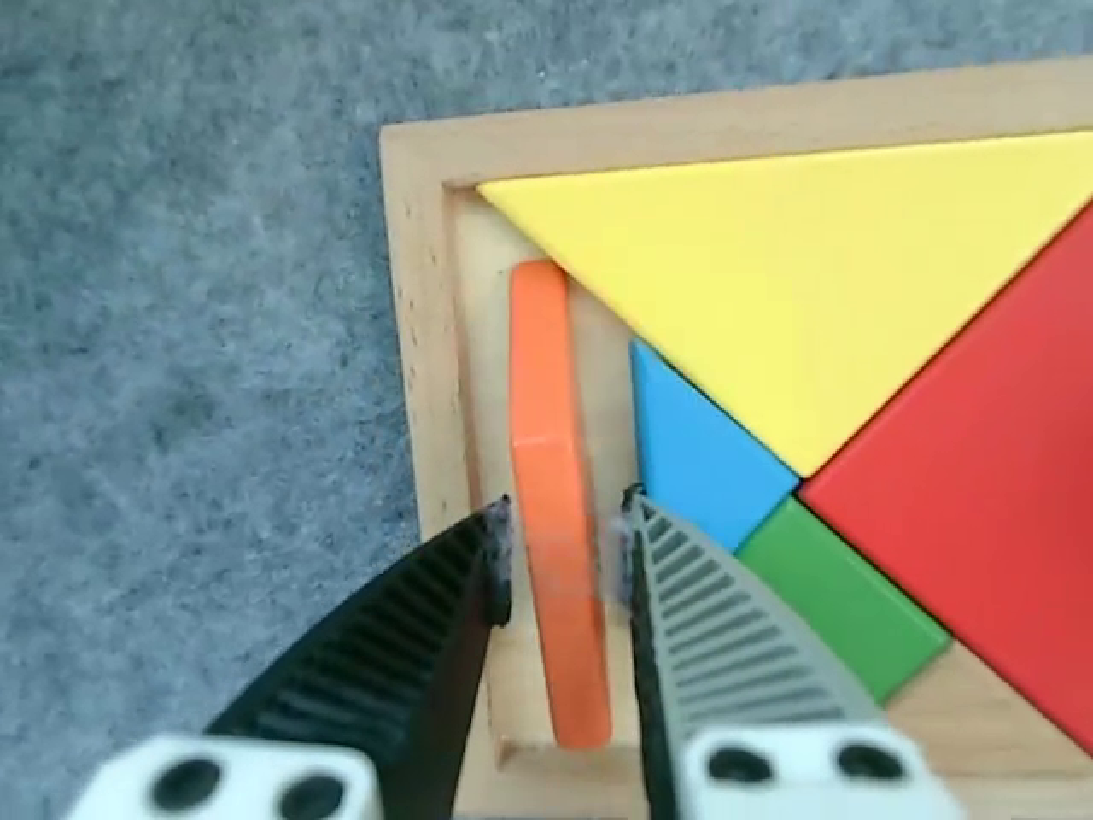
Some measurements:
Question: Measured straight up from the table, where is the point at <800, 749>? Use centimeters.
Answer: approximately 6.1 cm

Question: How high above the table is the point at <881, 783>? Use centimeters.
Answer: approximately 6.4 cm

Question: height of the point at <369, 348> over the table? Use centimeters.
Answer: approximately 0.0 cm

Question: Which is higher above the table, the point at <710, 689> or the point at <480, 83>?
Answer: the point at <710, 689>

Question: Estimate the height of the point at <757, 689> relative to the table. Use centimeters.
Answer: approximately 5.1 cm

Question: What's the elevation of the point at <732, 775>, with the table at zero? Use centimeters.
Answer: approximately 6.2 cm

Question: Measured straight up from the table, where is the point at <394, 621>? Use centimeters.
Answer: approximately 4.1 cm

